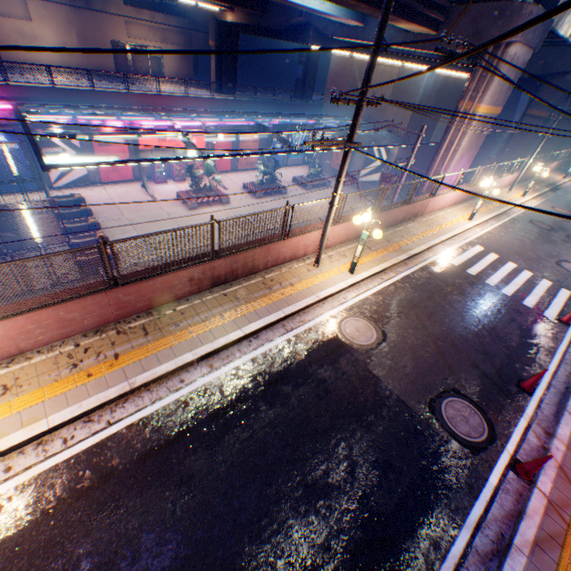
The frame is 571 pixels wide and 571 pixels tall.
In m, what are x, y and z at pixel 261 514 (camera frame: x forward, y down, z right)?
(4.81, 3.85, -0.40)

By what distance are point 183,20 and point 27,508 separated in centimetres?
5297

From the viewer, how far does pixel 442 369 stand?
7.83m

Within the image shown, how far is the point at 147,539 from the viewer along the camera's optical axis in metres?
4.36

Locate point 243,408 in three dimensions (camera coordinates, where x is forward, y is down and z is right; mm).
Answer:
(6148, 2642, -913)

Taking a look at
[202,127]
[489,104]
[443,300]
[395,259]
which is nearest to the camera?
[443,300]

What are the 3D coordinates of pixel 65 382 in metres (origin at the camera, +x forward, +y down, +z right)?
(5.76, 1.95, -4.44)

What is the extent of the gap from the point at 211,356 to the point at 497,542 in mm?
6503

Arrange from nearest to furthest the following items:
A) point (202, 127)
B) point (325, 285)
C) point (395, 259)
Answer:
point (325, 285) < point (395, 259) < point (202, 127)

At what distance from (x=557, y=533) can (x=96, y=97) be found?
105 ft

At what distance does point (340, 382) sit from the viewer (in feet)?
23.0

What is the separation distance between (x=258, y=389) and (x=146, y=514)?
2839mm

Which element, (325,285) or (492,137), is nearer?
(325,285)

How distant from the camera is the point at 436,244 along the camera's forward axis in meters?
13.5

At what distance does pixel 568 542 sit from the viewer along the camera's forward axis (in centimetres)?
500

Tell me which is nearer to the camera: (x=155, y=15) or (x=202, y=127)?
(x=202, y=127)

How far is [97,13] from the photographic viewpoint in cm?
3341

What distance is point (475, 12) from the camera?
1488 centimetres

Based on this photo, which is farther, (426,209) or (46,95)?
(46,95)

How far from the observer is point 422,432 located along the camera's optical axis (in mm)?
6363

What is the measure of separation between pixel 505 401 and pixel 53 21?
51211 mm

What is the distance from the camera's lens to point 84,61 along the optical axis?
1375 inches

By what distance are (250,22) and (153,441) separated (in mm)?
35274
